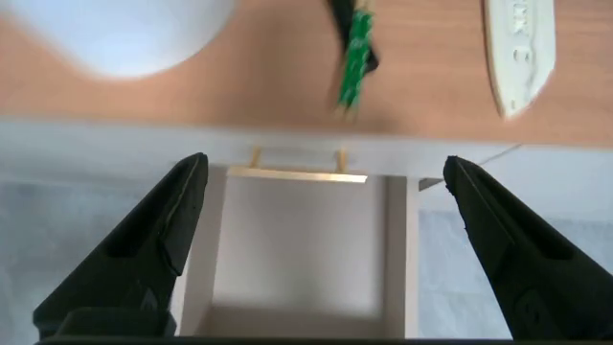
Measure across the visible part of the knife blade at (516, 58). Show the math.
Real size: about 5.0 cm
Opposite edges: (486, 60), (554, 57)
Apparent size = sqrt((554 - 486)^2 + (60 - 57)^2) = 68 px
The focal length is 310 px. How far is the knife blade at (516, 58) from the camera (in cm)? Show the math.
Distance = focal length * real size / apparent size = 310 * 5.0 / 68 = 22.8 cm
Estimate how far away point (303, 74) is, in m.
0.226
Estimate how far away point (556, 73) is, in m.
0.228
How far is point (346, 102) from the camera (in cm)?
21.7
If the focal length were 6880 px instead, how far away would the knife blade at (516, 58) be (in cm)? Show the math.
Distance = focal length * real size / apparent size = 6880 * 5.0 / 68 = 505.9 cm
